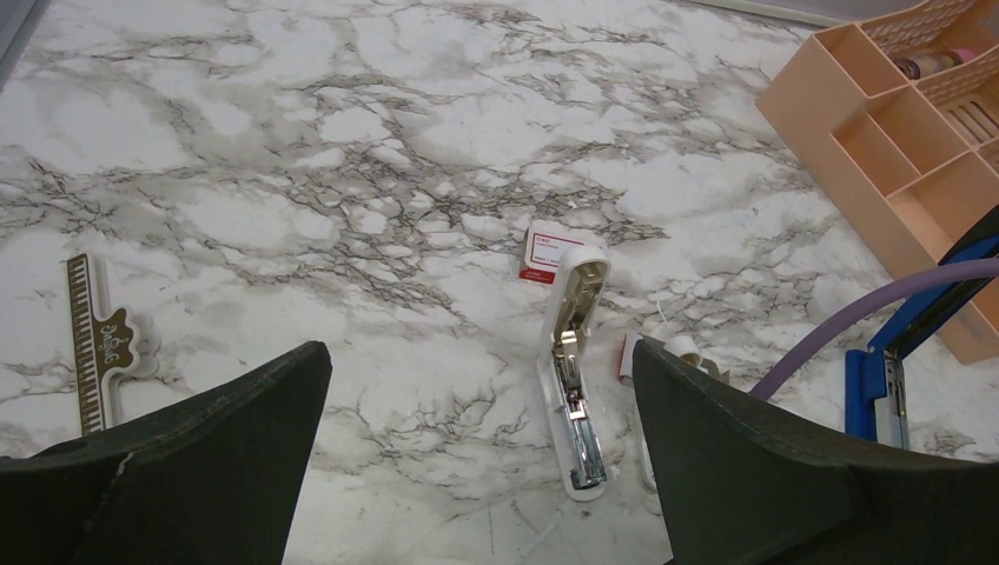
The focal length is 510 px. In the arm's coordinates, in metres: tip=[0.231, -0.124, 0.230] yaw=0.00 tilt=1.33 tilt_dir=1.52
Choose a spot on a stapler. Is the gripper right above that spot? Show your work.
Stapler: pixel (584, 265)
Where the gripper would land: (426, 457)
Offset right in the image ≈ 0.078 m
Offset up in the image ≈ 0.094 m
Image right, in the arm's axes = (cos(yaw), sin(yaw)) = (cos(0.00), sin(0.00)) = (1.000, 0.000)
Image up, in the arm's axes = (-sin(yaw), cos(yaw)) = (0.000, 1.000)
Move = offset right * image right + offset up * image up = 0.078 * (1.000, 0.000) + 0.094 * (0.000, 1.000) = (0.078, 0.094) m
Target = tip + move = (0.231, -0.124) + (0.078, 0.094) = (0.309, -0.030) m
Distance to move = sqrt(0.078^2 + 0.094^2) = 0.122 m
Lined up (within 0.02 m)? 0.122 >= 0.02, so no
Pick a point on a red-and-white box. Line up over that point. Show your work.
Red-and-white box: pixel (549, 240)
Where the gripper would land: (426, 457)
Offset right in the image ≈ 0.087 m
Offset up in the image ≈ 0.166 m
Image right, in the arm's axes = (cos(yaw), sin(yaw)) = (cos(0.00), sin(0.00)) = (1.000, 0.000)
Image up, in the arm's axes = (-sin(yaw), cos(yaw)) = (0.000, 1.000)
Move = offset right * image right + offset up * image up = 0.087 * (1.000, 0.000) + 0.166 * (0.000, 1.000) = (0.087, 0.166) m
Target = tip + move = (0.231, -0.124) + (0.087, 0.166) = (0.318, 0.042) m
Distance to move = sqrt(0.087^2 + 0.166^2) = 0.187 m
Already lined up (within 0.02 m)? 0.187 >= 0.02, so no
